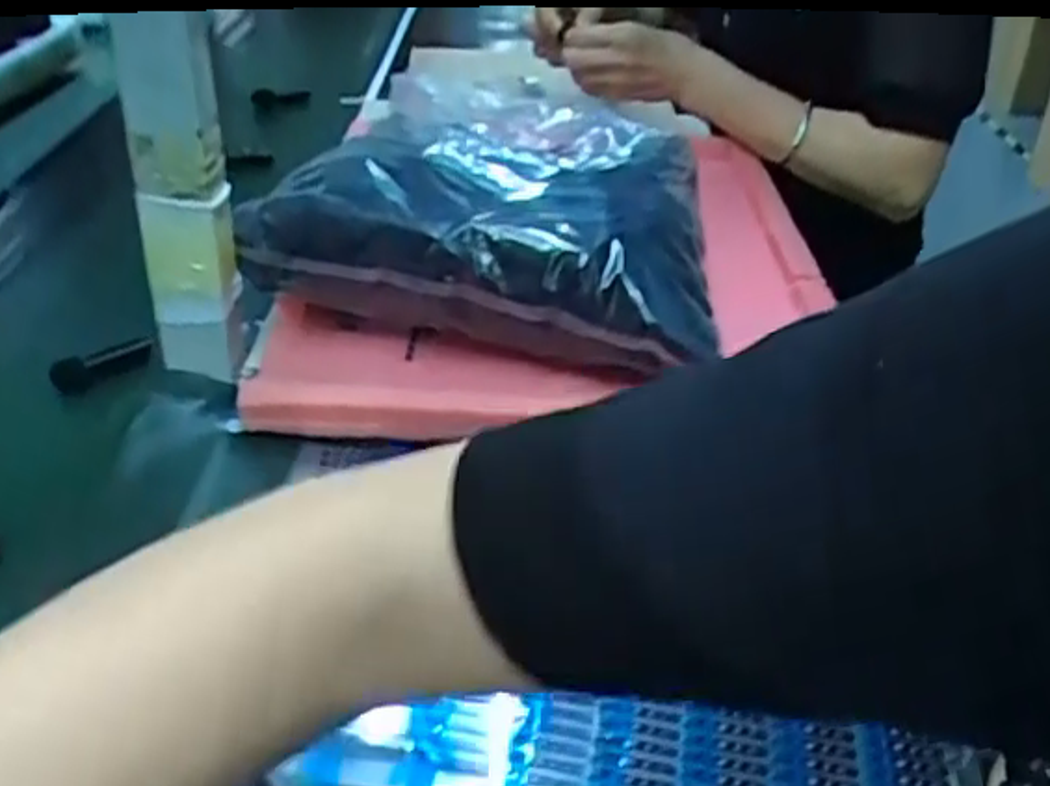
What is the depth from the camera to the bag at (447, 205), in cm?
66.4
